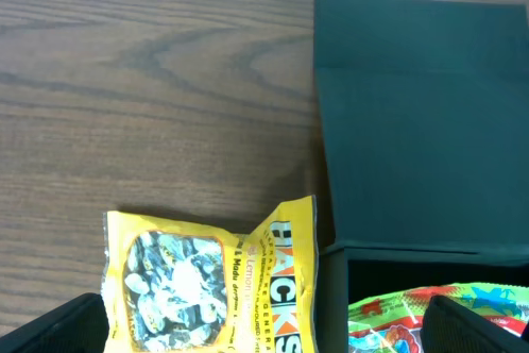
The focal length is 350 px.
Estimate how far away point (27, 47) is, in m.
0.306
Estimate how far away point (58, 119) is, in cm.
29.0
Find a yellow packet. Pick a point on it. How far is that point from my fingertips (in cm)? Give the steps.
Where the fingertips would meet: pixel (259, 314), depth: about 9.5 cm
Yellow packet: pixel (208, 288), depth: about 22.7 cm
Forward = object depth - fingertip depth = 22.7 - 9.5 = 13.2 cm
Right of the fingertips: about -3.4 cm
Down from the fingertips: about 3.0 cm
Distance = sqrt(forward^2 + right^2 + down^2) = sqrt(13.2^2 + (-3.4)^2 + 3.0^2) = 14.0 cm
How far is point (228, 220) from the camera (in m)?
0.272
